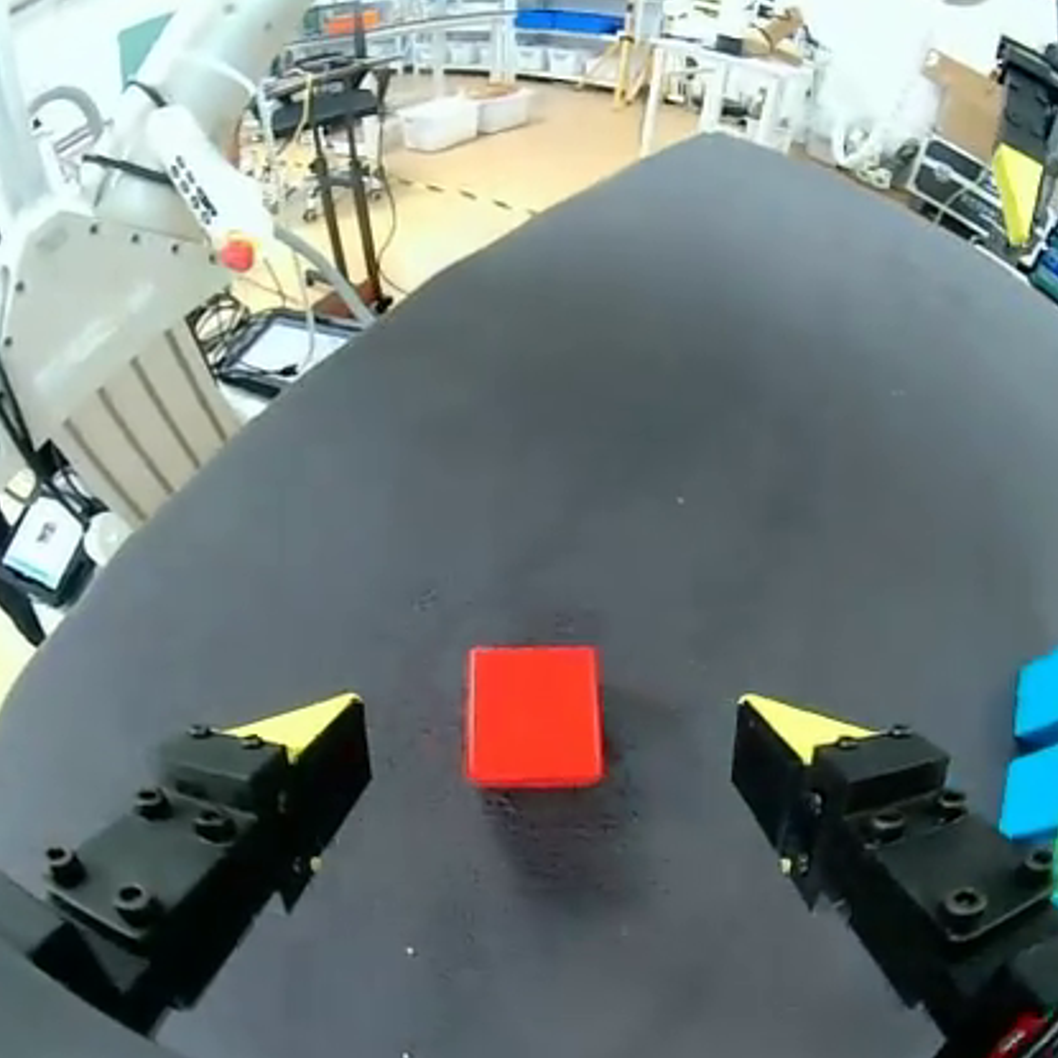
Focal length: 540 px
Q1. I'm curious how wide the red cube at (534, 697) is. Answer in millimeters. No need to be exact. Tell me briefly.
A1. 28 millimetres wide.

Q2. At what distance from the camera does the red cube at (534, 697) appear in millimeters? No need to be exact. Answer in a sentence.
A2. I'd say 112 millimetres.

